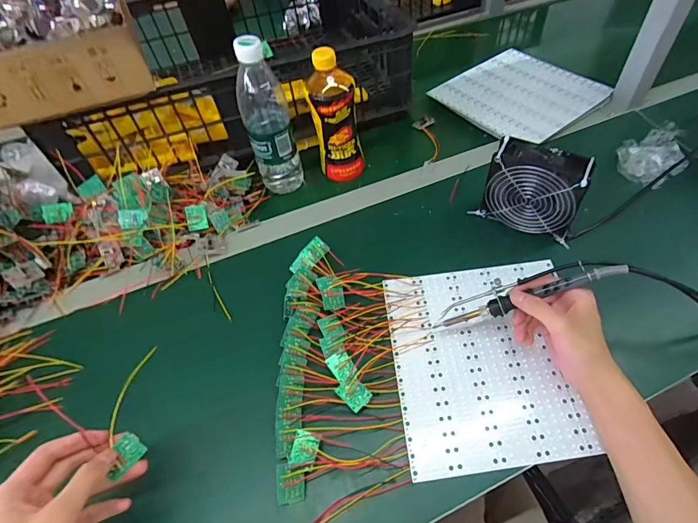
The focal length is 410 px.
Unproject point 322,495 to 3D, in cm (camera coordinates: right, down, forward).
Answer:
(-2.5, 23.1, 41.0)

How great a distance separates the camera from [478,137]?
72.6cm

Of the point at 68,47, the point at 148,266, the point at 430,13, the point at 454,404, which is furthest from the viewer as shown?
the point at 430,13

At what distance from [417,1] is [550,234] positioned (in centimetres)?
71.4

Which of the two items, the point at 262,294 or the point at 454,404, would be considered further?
the point at 262,294

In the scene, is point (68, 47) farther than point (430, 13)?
No

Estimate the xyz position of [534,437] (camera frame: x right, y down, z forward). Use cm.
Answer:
(19.5, 18.5, 41.4)

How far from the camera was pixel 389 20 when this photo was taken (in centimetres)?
72.4

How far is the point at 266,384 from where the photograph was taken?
0.504 metres

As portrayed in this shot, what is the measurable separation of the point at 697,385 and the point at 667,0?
3.321 feet

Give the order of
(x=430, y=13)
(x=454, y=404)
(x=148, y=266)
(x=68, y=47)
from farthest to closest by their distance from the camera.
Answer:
(x=430, y=13) → (x=148, y=266) → (x=68, y=47) → (x=454, y=404)

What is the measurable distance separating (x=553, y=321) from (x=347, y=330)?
233mm

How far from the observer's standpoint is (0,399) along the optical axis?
501 millimetres

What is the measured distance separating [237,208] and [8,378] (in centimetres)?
33.4

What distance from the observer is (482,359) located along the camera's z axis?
0.467 meters

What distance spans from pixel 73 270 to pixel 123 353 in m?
0.157

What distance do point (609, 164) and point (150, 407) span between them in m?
0.731

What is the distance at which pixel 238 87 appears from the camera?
54.7 cm

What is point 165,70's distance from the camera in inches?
35.69

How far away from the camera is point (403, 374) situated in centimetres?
46.8

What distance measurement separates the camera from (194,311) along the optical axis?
556mm

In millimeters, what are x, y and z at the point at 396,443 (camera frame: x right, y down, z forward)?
(51, 189, 424)

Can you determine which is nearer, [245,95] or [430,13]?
[245,95]
